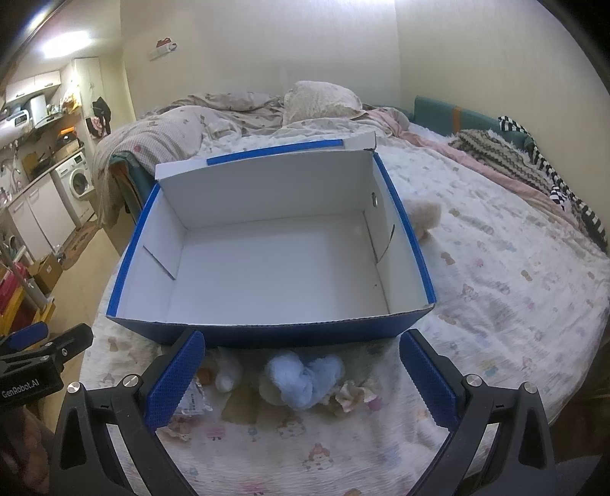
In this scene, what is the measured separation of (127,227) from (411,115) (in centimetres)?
185.1

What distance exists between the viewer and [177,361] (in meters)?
0.080

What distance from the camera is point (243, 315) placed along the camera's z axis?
30.4 cm

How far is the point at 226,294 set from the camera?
0.325 metres

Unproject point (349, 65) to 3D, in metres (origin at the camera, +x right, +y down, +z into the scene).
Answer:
(0.339, -1.484, 1.253)

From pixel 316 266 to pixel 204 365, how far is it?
0.684ft

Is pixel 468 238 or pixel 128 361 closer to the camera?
pixel 128 361

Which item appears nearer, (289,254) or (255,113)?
(289,254)

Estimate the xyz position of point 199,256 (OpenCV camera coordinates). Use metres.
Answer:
(-0.174, -0.012, 0.367)

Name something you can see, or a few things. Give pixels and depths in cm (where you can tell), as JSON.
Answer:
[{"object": "cream plush", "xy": [268, 393], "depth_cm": 18.8}, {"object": "lace-edged cloth", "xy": [352, 395]}]

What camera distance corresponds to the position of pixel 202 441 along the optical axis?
0.607 feet

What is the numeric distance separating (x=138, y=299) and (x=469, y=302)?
0.461 meters

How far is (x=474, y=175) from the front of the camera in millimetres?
610

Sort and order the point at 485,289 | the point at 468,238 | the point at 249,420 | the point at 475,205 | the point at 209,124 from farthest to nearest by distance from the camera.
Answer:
the point at 209,124, the point at 475,205, the point at 468,238, the point at 485,289, the point at 249,420

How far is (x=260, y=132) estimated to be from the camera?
1.112 m

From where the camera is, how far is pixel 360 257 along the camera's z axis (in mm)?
342

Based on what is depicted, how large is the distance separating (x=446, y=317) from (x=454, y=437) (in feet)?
0.923

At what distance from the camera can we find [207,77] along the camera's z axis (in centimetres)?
116.0
